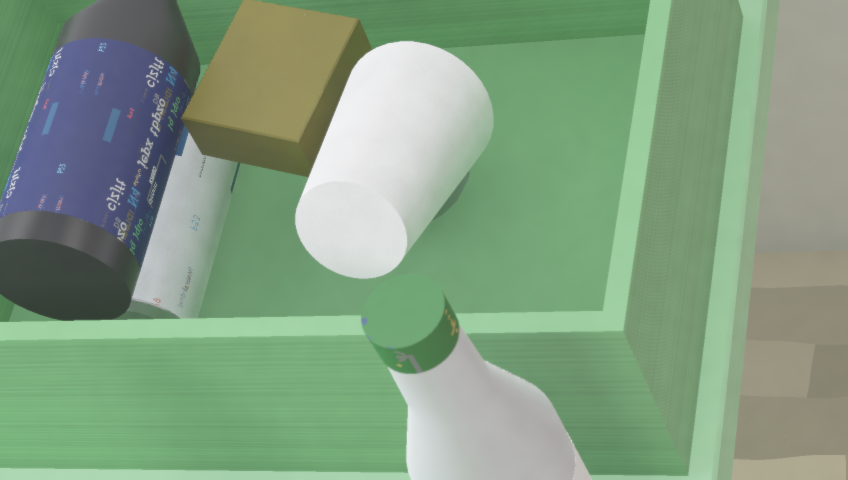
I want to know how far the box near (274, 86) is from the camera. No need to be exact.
I'd estimate 943 mm.
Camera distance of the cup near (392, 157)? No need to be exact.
It's 849 mm away.
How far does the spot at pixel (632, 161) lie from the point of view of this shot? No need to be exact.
Around 830 mm.
